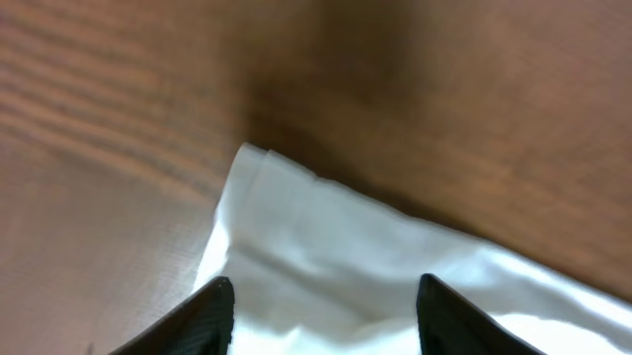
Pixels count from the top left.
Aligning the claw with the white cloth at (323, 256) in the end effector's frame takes 0.3 centimeters to the right and 4.2 centimeters down.
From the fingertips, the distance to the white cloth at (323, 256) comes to 7.8 centimeters.
